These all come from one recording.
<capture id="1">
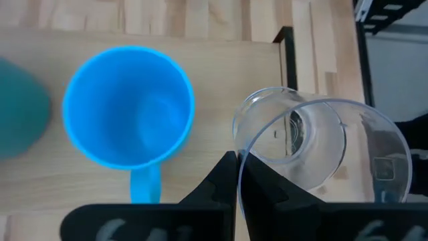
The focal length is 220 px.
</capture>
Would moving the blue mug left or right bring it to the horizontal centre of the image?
right

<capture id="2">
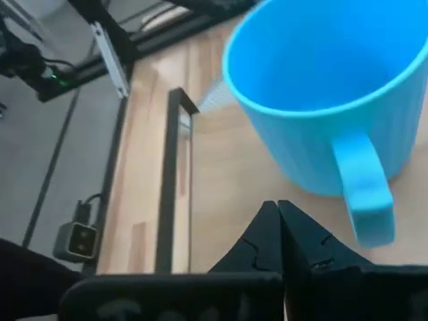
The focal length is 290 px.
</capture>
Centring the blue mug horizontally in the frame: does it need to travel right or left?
left

